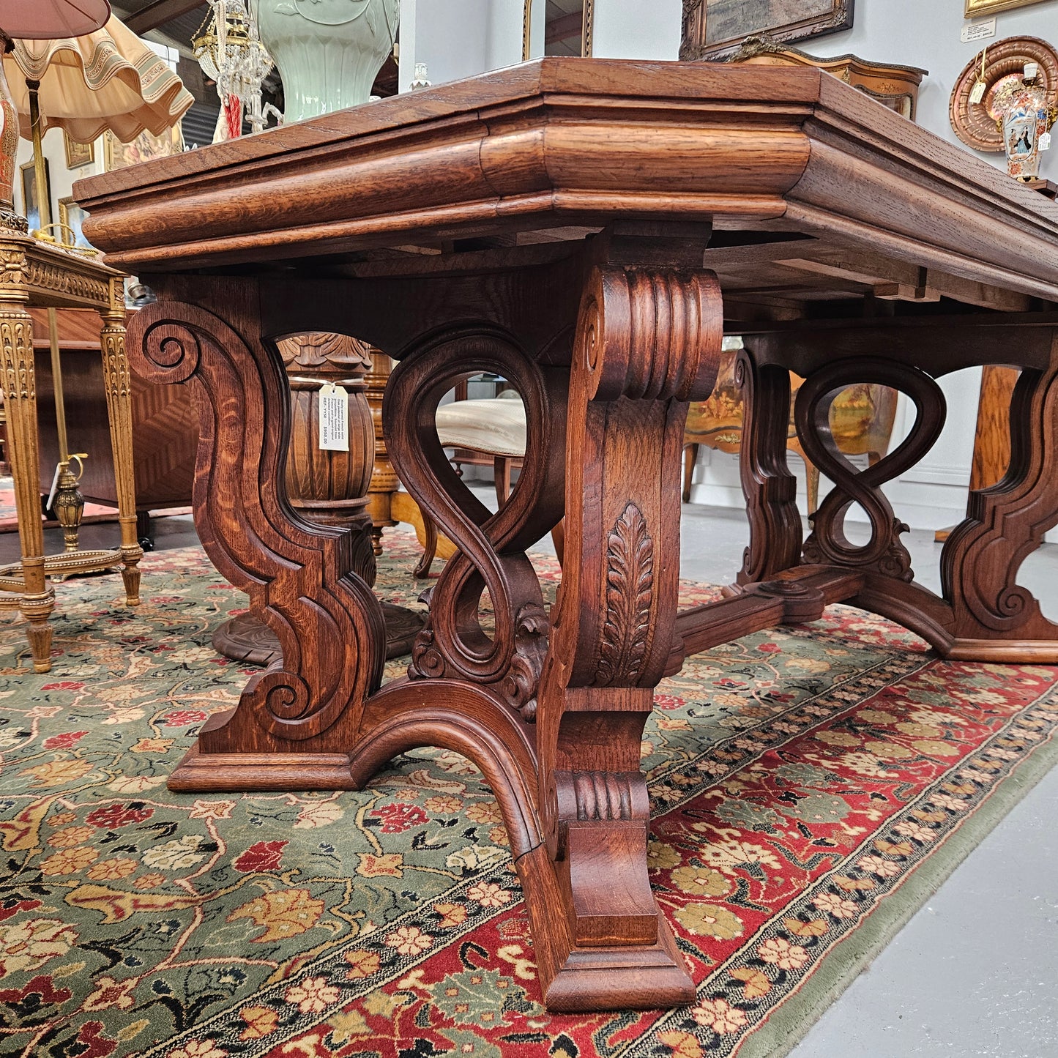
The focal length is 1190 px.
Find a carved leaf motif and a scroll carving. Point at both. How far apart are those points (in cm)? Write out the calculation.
Carved leaf motif: pixel (627, 598), depth ≈ 103.2 cm
Scroll carving: pixel (266, 534), depth ≈ 131.2 cm
Gap across the image ≈ 37.9 cm
Depth gap = 131.2 - 103.2 = 28.0 cm
Straight-line distance = √(gap across the image² + depth gap²) = √(37.9² + 28.0²) = 47.1 cm
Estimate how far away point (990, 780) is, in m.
1.384
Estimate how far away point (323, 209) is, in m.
1.019
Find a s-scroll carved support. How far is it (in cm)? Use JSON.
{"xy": [615, 624], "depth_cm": 103.4}
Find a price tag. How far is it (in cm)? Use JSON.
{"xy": [333, 419], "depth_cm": 170.7}
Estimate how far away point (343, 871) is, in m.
1.173
